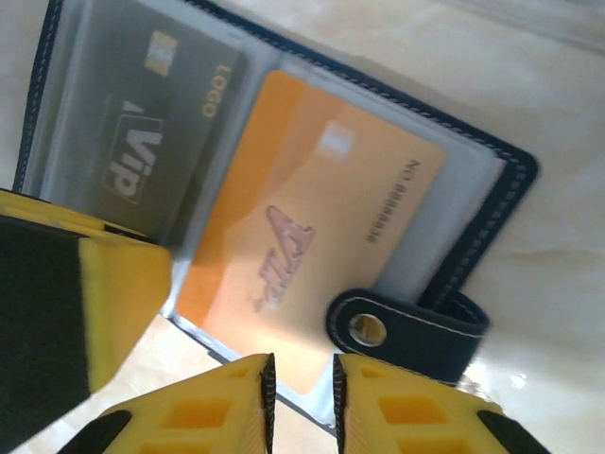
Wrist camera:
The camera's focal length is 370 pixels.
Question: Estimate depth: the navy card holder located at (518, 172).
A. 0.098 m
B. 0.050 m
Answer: A

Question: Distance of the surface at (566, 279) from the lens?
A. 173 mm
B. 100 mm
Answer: B

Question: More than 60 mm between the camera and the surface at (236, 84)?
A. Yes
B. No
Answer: A

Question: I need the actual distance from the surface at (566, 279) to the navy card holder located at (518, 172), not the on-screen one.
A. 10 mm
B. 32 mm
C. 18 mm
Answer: B

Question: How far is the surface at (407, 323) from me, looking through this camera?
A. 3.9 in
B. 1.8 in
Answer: A

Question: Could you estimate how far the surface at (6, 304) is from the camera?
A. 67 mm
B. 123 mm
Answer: A

